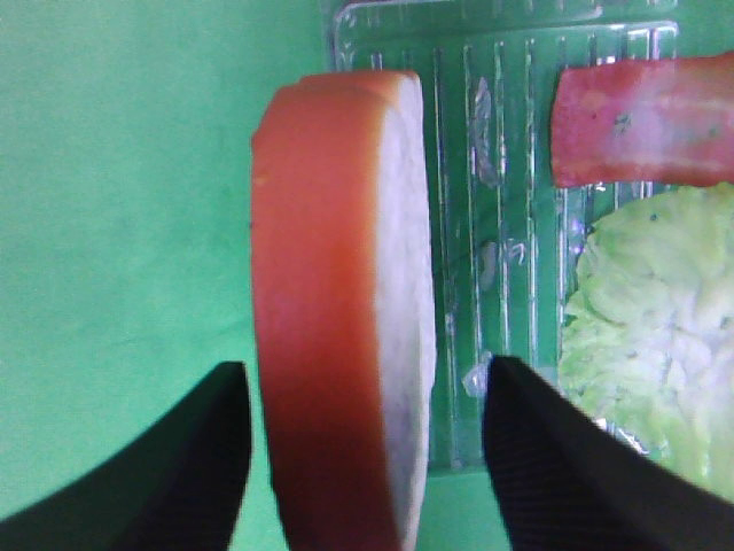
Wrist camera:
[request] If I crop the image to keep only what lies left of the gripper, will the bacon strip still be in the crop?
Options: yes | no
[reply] no
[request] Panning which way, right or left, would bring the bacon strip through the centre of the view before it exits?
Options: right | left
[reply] right
